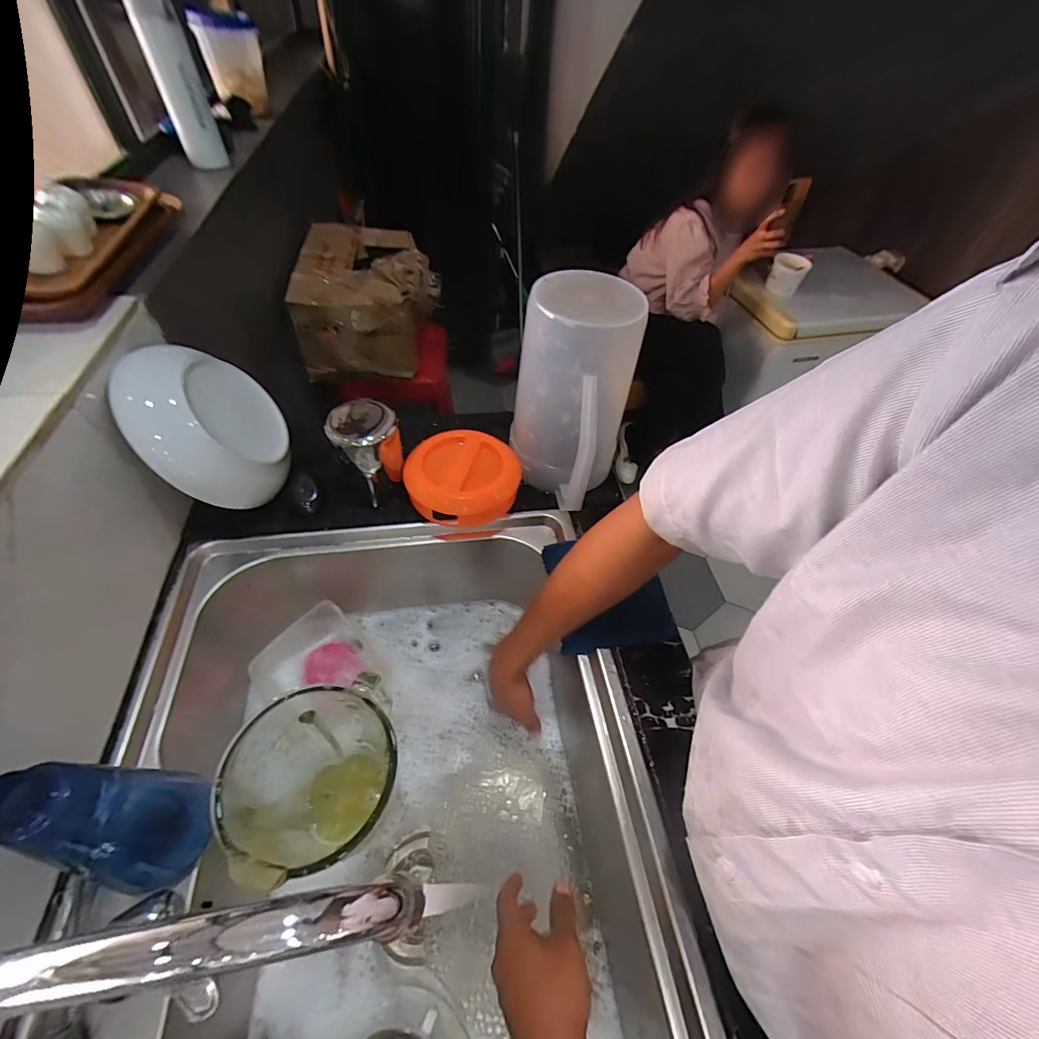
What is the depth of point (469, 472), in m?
0.59
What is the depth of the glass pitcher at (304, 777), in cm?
46.4
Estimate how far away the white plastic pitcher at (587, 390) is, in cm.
56.6
